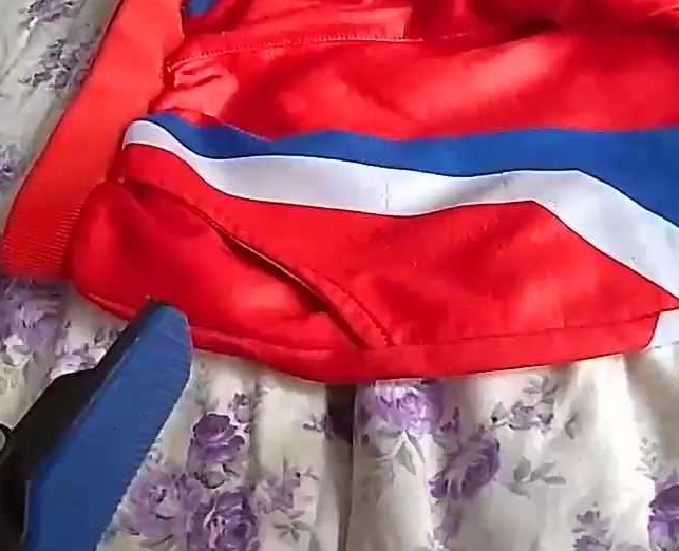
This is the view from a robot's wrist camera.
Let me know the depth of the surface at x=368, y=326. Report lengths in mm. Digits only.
177

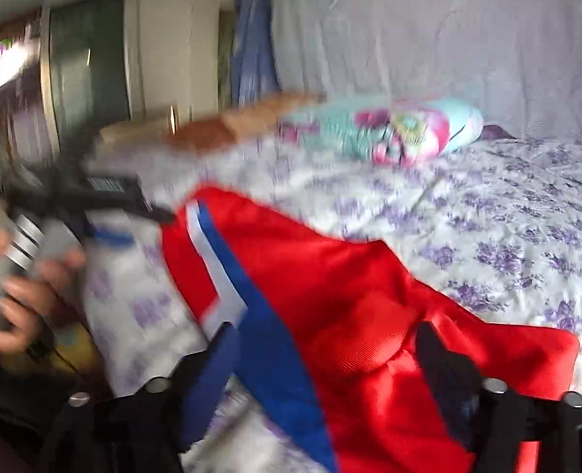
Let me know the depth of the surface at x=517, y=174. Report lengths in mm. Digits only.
523

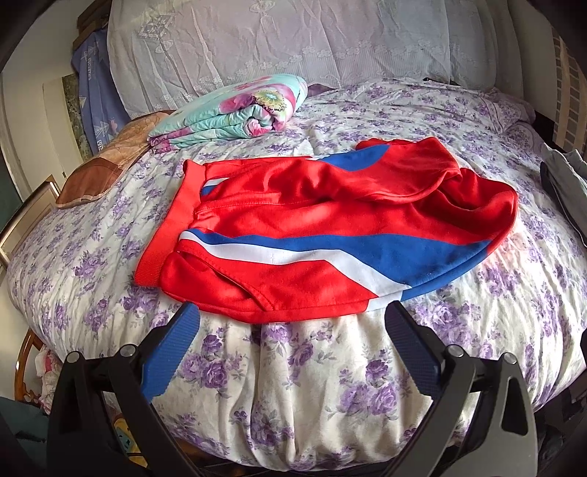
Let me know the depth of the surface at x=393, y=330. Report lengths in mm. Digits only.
96

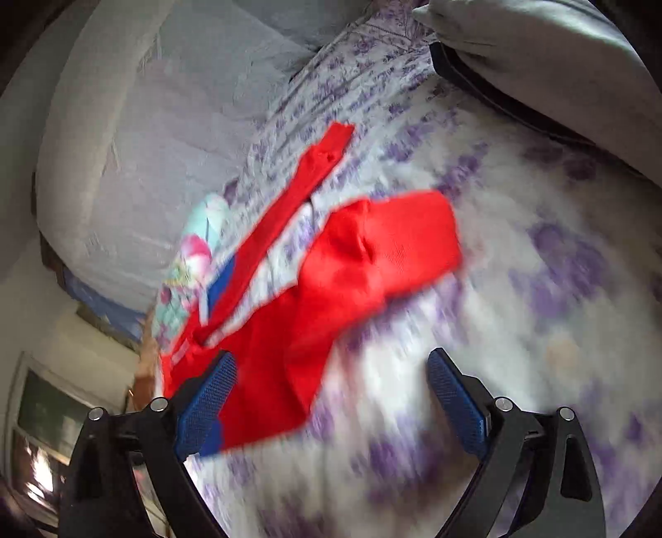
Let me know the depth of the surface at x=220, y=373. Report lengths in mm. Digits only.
95

